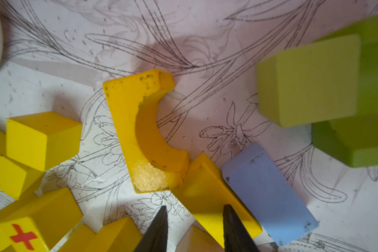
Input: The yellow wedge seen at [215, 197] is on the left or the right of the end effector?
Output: Right
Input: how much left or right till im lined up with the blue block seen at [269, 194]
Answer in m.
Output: 0.045 m to the right
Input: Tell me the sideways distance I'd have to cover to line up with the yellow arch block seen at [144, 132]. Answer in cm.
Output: 2.9 cm to the left
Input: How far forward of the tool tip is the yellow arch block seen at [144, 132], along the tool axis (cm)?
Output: 1.2 cm
